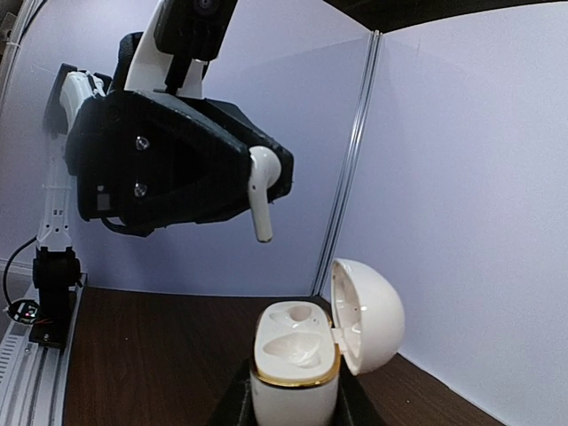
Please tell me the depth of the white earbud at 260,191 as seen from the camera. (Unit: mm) 93 mm.
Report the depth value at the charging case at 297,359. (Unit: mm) 70 mm.
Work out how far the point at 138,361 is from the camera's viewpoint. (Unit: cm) 42.2 cm.
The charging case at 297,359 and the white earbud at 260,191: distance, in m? 0.051 m.
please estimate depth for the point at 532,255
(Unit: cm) 45.9 cm.
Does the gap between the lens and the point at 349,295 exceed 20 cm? No.
